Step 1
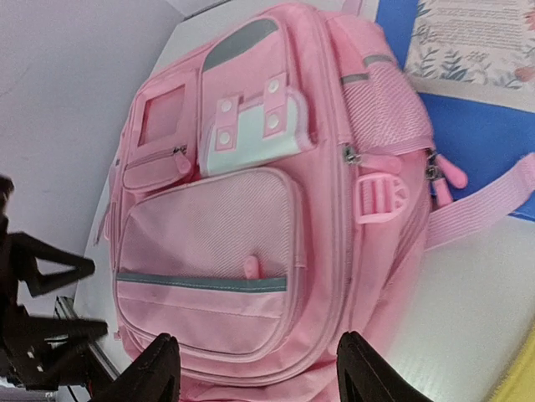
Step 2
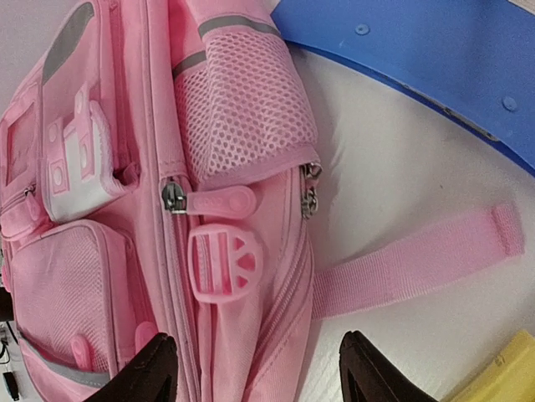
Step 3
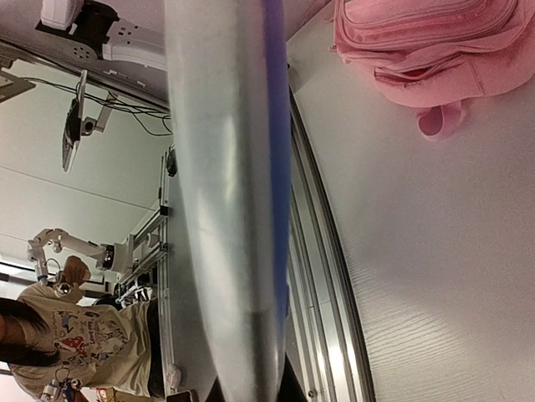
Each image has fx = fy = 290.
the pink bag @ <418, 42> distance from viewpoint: 26.6 centimetres
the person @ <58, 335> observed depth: 72.2 centimetres
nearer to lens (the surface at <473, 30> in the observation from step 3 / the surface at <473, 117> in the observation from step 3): The surface at <473, 30> in the observation from step 3
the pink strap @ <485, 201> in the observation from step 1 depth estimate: 17.3 centimetres
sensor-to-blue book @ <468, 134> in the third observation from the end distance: 19.2 centimetres
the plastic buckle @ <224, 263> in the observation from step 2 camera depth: 11.4 centimetres
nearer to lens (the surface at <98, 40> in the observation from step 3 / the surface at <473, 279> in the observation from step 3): The surface at <473, 279> in the observation from step 3
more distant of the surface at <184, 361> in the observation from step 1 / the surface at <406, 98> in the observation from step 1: The surface at <184, 361> in the observation from step 1
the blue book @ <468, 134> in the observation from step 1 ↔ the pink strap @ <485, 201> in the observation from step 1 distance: 5.9 centimetres
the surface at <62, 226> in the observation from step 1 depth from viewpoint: 51.0 centimetres
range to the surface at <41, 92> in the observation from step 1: 42.8 centimetres
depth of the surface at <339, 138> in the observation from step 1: 20.8 centimetres
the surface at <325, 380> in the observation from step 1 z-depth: 17.2 centimetres
